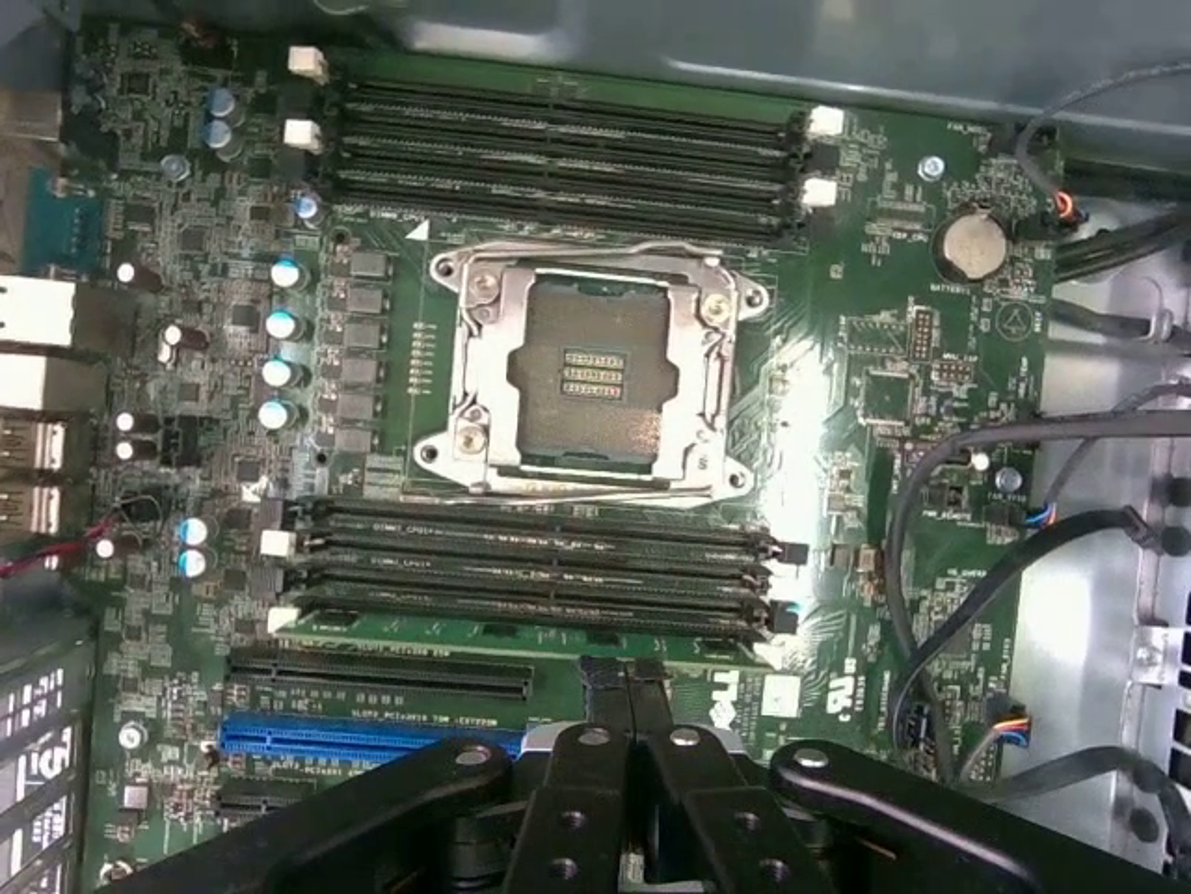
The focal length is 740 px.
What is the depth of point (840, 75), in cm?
21.7
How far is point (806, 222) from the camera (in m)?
0.214
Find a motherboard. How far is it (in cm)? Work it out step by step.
Pixel: (518, 373)
Edge pixels: (100, 453), (1041, 363)
Span in the image = sqrt((1041 - 100)**2 + (453 - 363)**2) = 945 px
Actual span ~ 29.4 cm
Distance from the camera = focal length * actual span / span in the image = 740 * 29.4 / 945 = 23.0 cm
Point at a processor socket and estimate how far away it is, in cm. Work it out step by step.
Pixel: (592, 352)
Edge pixels: (454, 358), (731, 381)
Span in the image = sqrt((731 - 454)**2 + (381 - 358)**2) = 278 px
Actual span ~ 8.4 cm
Distance from the camera = focal length * actual span / span in the image = 740 * 8.4 / 278 = 22.4 cm
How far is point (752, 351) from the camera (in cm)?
22.7
